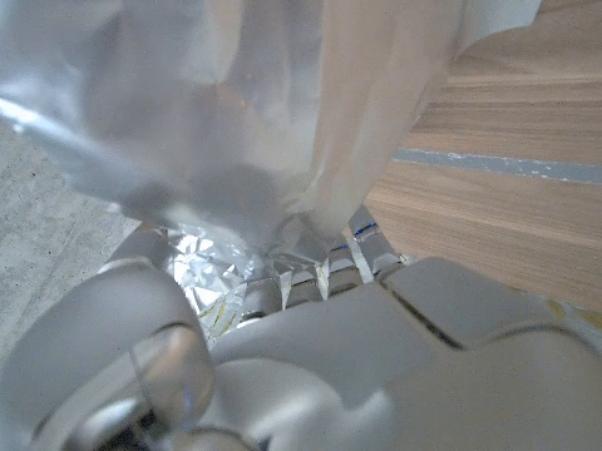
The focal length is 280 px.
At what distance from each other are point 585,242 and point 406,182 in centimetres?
15.1

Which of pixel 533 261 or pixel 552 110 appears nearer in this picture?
pixel 552 110

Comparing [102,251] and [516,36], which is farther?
[102,251]

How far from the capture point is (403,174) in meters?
0.30

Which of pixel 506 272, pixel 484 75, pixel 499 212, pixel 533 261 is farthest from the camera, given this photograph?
pixel 506 272

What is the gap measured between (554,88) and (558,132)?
0.113ft

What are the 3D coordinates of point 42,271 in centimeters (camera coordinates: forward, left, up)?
(56.2, 60.4, -9.8)

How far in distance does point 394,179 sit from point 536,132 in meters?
0.12

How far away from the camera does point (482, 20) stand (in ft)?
0.51

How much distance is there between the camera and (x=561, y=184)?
0.24 metres

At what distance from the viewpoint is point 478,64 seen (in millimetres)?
178

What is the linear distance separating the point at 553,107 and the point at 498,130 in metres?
0.03

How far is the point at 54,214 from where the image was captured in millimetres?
567

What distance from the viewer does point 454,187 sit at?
286mm

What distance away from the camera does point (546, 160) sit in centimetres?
22.3

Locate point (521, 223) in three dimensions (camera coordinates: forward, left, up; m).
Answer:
(0.298, -0.201, 0.001)

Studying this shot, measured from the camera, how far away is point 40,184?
0.54 metres
